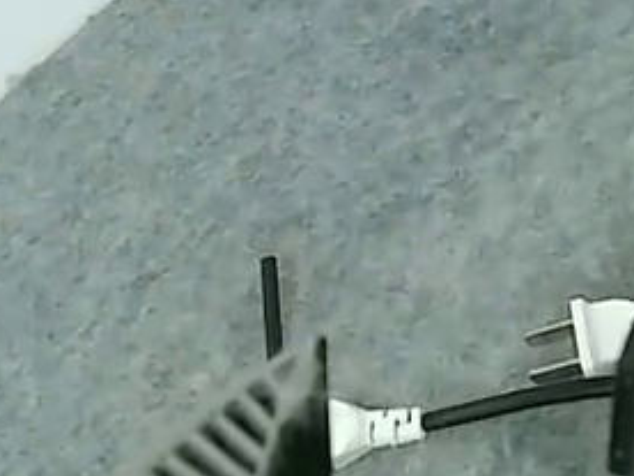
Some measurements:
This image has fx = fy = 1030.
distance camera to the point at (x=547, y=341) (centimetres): 28
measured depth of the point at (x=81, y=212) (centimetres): 42
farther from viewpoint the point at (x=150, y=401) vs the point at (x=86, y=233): point at (x=86, y=233)
